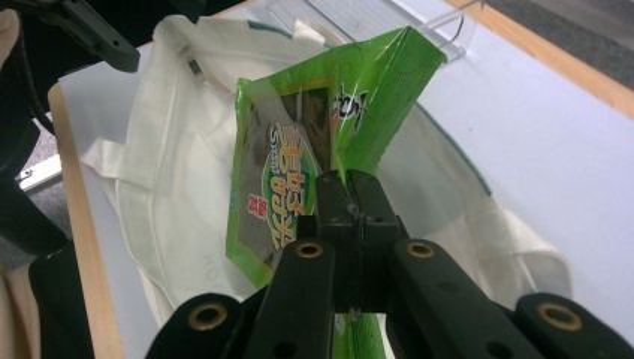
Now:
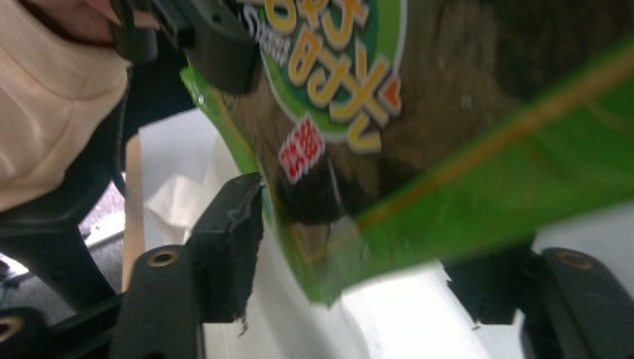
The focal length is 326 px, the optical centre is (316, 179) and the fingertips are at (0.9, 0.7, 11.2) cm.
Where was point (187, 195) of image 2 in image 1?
[113, 155]
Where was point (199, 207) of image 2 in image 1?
[125, 163]
